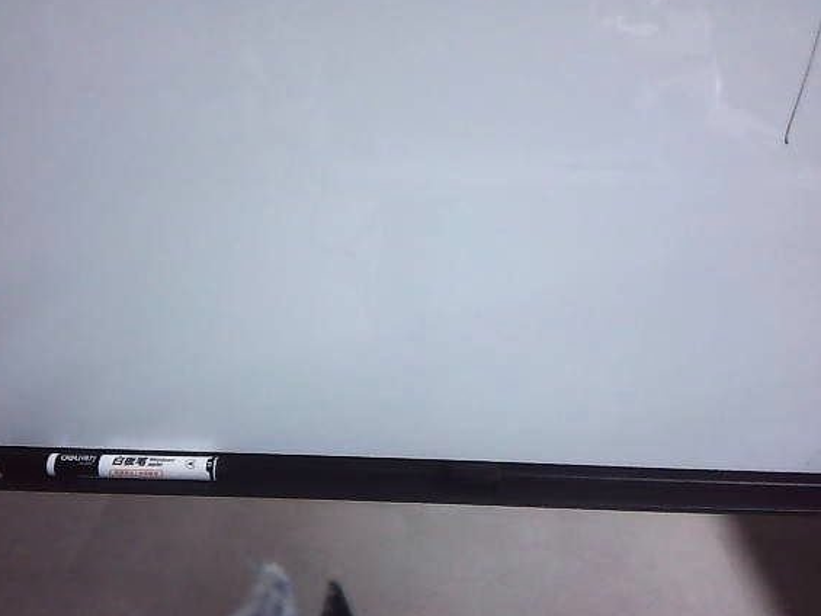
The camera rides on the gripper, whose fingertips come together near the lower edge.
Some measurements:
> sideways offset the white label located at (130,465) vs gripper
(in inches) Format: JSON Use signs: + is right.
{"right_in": -6.0}
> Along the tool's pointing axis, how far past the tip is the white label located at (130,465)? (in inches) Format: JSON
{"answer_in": 11.0}
